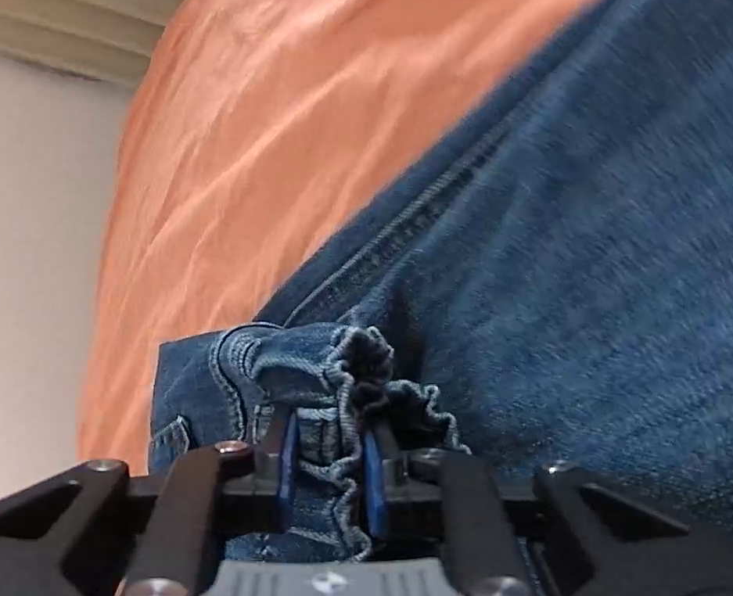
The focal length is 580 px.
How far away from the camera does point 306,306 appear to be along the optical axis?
21.4 cm

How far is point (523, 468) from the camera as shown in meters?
0.14

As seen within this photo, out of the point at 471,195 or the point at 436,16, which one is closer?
the point at 471,195

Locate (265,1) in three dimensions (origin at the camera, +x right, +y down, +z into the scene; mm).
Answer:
(-75, -227, 400)

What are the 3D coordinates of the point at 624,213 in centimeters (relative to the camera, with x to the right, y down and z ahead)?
(6.2, -2.0, 12.9)

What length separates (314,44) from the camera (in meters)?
0.28

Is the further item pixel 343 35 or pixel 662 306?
pixel 343 35

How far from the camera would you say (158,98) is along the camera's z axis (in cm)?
70.2

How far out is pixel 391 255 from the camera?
19.2 cm

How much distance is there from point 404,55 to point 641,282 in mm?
140

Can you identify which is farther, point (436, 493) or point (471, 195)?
point (471, 195)

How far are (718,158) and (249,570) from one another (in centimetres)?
12.1

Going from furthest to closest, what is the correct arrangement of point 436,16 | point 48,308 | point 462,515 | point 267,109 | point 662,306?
1. point 48,308
2. point 267,109
3. point 436,16
4. point 662,306
5. point 462,515

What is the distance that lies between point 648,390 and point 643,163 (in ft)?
0.17

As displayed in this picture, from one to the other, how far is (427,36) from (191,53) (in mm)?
478

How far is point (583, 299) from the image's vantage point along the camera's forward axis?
138 millimetres

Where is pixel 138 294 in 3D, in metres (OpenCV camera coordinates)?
(-0.213, -0.003, 0.516)

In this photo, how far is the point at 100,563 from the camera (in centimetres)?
6.8

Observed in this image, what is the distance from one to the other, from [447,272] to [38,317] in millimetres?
1203

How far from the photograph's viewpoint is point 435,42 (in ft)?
0.67

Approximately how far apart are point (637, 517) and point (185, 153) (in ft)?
1.61

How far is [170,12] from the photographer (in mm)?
1277

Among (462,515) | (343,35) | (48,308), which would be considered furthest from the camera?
(48,308)
